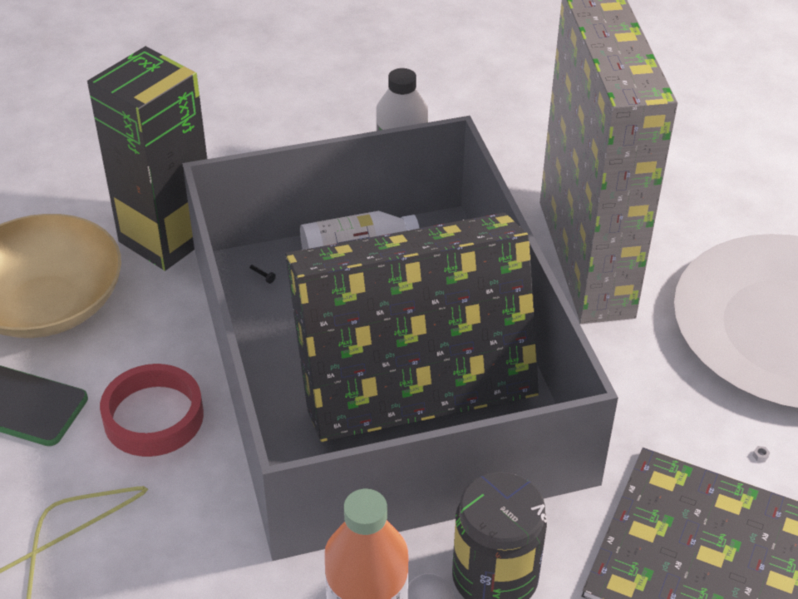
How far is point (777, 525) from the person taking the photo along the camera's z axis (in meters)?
1.126

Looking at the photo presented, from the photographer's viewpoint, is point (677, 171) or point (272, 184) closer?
point (272, 184)

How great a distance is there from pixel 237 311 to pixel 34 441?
0.786ft

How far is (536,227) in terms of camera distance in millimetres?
1411

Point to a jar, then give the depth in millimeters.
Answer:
(499,538), 1004 millimeters

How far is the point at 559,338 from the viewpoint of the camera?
1182 millimetres

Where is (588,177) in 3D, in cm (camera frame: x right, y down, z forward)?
(17.8, -11.4, 122.1)

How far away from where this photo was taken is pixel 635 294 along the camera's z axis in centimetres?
128.9

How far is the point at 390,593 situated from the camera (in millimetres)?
944

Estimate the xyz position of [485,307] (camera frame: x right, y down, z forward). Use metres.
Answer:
(0.077, 0.007, 1.159)

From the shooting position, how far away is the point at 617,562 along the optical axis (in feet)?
3.601

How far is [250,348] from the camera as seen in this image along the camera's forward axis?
1279 millimetres

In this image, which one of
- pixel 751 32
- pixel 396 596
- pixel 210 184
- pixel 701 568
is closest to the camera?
pixel 396 596

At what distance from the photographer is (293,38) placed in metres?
1.664

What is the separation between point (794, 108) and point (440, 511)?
2.445 feet

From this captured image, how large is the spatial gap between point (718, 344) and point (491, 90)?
1.561ft

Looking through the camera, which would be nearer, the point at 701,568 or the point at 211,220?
the point at 701,568

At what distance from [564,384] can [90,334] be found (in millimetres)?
470
